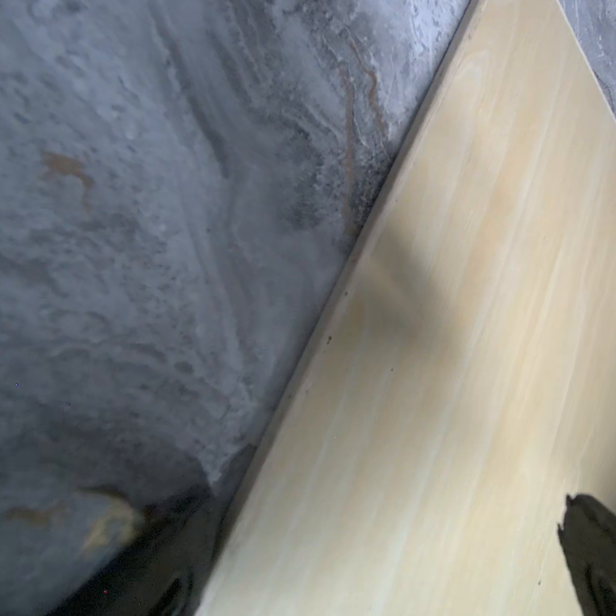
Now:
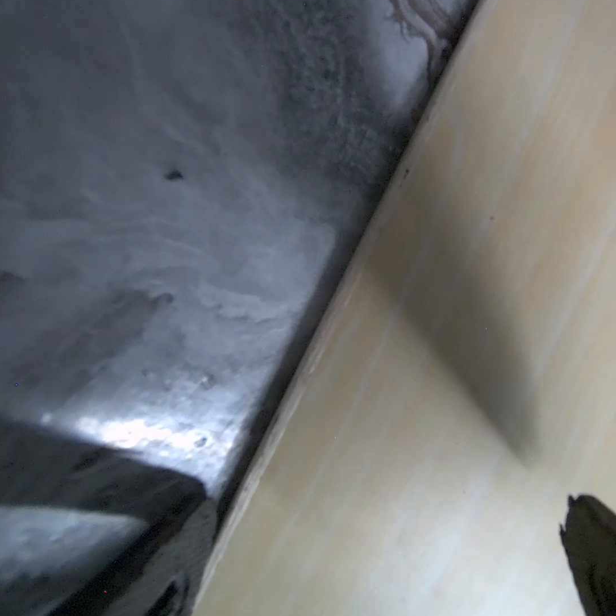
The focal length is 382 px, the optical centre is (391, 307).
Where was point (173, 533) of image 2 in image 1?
on the gripper
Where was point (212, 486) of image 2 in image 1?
moved
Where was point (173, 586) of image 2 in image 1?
on the gripper
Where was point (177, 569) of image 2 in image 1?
on the gripper
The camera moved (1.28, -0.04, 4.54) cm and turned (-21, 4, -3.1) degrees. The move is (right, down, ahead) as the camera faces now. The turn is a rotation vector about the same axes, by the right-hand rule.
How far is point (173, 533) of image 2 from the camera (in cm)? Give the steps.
In image 1: it moves with the camera, so can't triangulate
Estimated depth ≈ 8.2 cm
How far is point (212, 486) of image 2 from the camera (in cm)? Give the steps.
In image 1: it moved, so can't triangulate
Estimated depth ≈ 9.1 cm
